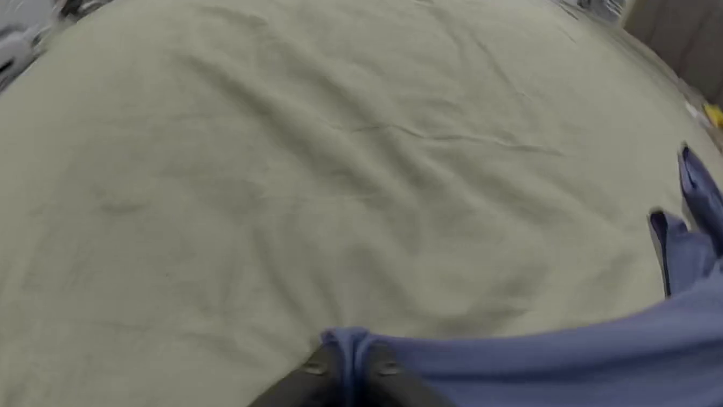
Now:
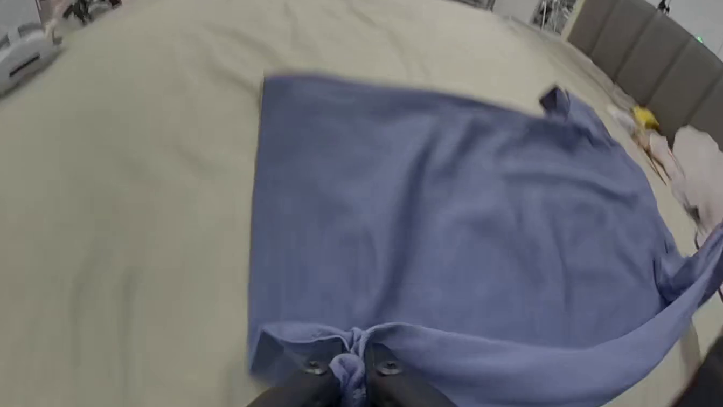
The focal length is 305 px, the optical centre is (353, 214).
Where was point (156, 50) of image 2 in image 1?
[130, 39]
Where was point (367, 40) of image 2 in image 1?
[400, 11]
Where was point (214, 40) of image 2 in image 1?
[199, 20]
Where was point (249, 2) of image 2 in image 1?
out of view
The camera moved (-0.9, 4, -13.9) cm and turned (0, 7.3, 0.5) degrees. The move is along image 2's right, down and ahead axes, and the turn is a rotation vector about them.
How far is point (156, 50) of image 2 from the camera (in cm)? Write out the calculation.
Same point in image 1: (130, 39)
Lens distortion: too large to triangulate
Depth ≈ 39.3 cm
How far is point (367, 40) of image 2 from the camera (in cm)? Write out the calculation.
Same point in image 1: (400, 11)
Lens distortion: too large to triangulate
Depth ≈ 49.7 cm
